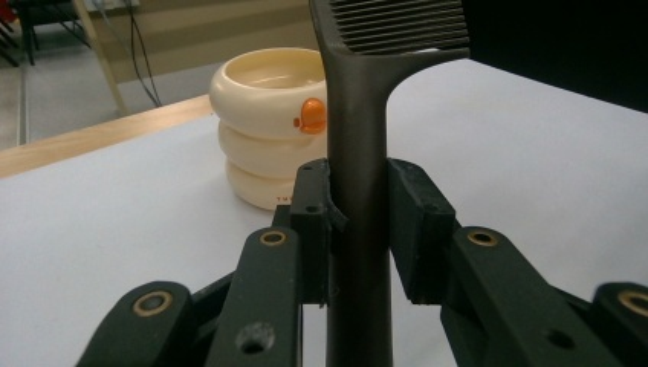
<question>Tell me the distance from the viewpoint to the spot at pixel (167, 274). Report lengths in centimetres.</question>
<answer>Approx. 21.6 cm.</answer>
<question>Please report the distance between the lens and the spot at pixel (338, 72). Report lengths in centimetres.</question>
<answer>Approx. 9.5 cm.</answer>
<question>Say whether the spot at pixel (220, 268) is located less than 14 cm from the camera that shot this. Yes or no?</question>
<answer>No.</answer>
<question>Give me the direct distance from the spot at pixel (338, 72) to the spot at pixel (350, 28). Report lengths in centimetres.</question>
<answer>Approx. 1.6 cm.</answer>
